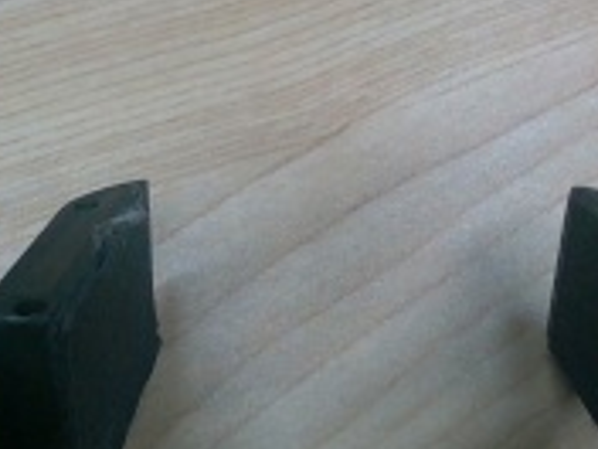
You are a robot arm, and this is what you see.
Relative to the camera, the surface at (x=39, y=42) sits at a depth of 5.2 inches.
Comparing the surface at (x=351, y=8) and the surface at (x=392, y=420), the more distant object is the surface at (x=351, y=8).
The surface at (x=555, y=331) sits 4.1 inches from the camera.
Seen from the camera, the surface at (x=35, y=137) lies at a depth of 4.8 inches.
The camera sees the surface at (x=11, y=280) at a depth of 2.8 inches.
